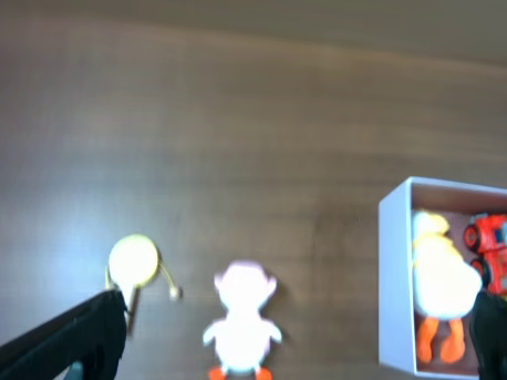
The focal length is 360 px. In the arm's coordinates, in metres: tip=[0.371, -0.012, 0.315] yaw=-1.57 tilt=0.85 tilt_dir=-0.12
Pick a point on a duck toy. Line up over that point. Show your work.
Duck toy: at (241, 331)
Going straight down, the gripper lands at: (259, 320)
Gap right in the image ≈ -0.017 m
Gap up in the image ≈ -0.010 m
Image right, in the arm's axes = (cos(yaw), sin(yaw)) = (cos(-1.57), sin(-1.57)) = (0.001, -1.000)
Image up, in the arm's axes = (-sin(yaw), cos(yaw)) = (1.000, 0.001)
Move = gap right · image right + gap up · image up = -0.017 · (0.001, -1.000) + (-0.010) · (1.000, 0.001) = (-0.010, 0.017) m
Goal = tip + move = (0.371, -0.012) + (-0.010, 0.017) = (0.361, 0.005) m
Distance to move = √((-0.010)² + 0.017²) = 0.01972 m
Already lined up (within 0.02 m)? 0.01972 < 0.02, so yes
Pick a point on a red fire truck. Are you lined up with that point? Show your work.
Red fire truck: at (500, 237)
Going straight down, the gripper lands at: (259, 320)
Gap right in the image ≈ 0.270 m
Gap up in the image ≈ 0.092 m
Image right, in the arm's axes = (cos(yaw), sin(yaw)) = (cos(-1.57), sin(-1.57)) = (0.001, -1.000)
Image up, in the arm's axes = (-sin(yaw), cos(yaw)) = (1.000, 0.001)
Move = gap right · image right + gap up · image up = 0.270 · (0.001, -1.000) + 0.092 · (1.000, 0.001) = (0.092, -0.270) m
Goal = tip + move = (0.371, -0.012) + (0.092, -0.270) = (0.463, -0.282) m
Distance to move = √(0.092² + (-0.270)²) = 0.285 m
Lined up (within 0.02 m)? 0.285 ≥ 0.02, so no
